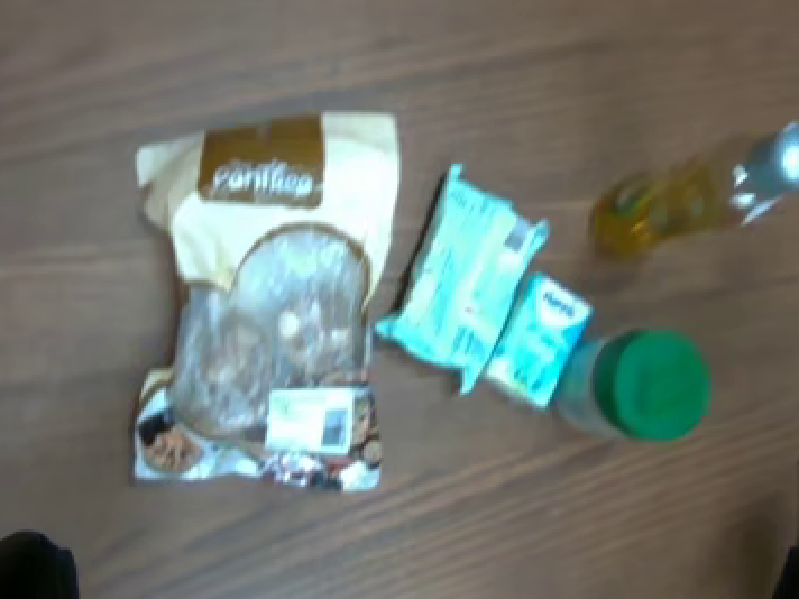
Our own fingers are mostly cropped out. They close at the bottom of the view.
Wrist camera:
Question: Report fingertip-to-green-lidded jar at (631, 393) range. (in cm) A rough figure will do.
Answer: 35 centimeters from the fingertips.

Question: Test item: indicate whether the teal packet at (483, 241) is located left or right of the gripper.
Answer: The answer is right.

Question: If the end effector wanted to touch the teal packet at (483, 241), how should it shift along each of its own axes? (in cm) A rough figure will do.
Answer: The gripper should go 4 centimeters to the right, 9 centimeters down and 37 centimeters forward.

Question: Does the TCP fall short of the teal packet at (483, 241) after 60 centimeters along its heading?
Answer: nope

